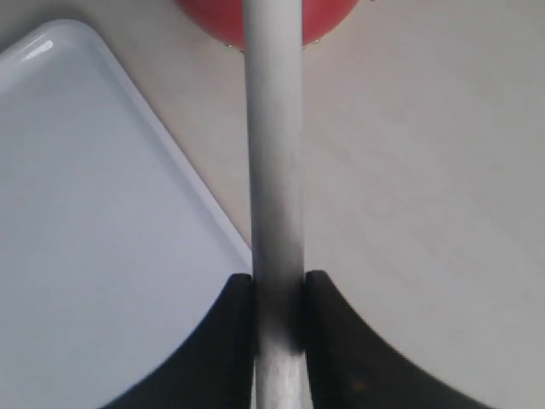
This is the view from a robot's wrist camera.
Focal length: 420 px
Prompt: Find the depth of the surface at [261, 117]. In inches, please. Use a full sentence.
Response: The surface at [261, 117] lies at roughly 3.9 inches from the camera.

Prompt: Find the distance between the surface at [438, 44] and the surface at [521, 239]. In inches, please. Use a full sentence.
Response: The segment joining the surface at [438, 44] and the surface at [521, 239] has a length of 5.5 inches.

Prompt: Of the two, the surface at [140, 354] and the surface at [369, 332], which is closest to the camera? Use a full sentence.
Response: Weighing the surface at [140, 354] against the surface at [369, 332] for camera distance, the nearer is the surface at [369, 332].

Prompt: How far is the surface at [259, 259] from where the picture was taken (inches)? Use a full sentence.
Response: Along the camera's viewing axis, the surface at [259, 259] is 4.2 inches out.

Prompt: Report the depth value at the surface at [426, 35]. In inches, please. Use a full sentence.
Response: The camera sees the surface at [426, 35] at a depth of 11.5 inches.

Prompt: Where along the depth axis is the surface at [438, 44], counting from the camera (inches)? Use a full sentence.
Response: In camera coordinates, the surface at [438, 44] has a depth of 11.4 inches.

